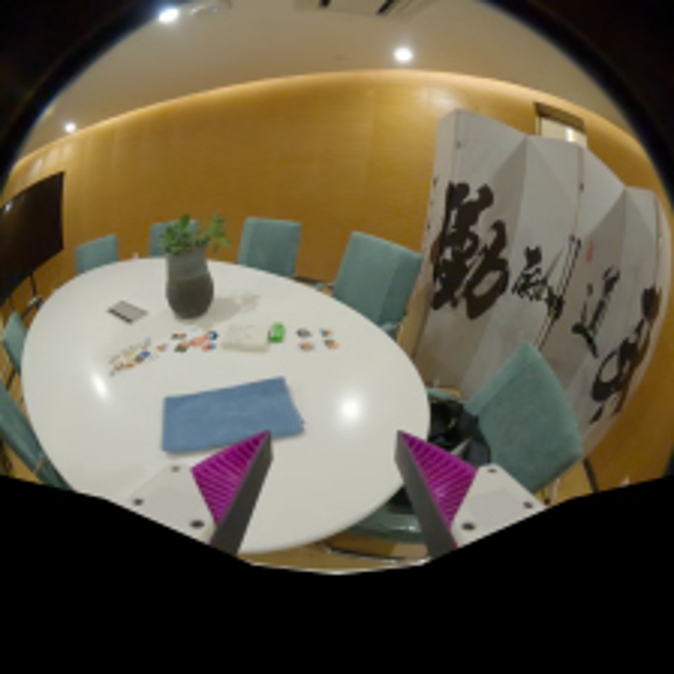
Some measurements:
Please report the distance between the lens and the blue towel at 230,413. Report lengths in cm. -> 57.3
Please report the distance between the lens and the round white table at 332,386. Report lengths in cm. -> 72.1
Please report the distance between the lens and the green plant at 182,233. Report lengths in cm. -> 76.0
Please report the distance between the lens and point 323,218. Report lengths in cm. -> 277.8
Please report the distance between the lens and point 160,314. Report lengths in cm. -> 93.6
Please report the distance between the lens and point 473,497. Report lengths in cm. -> 7.6
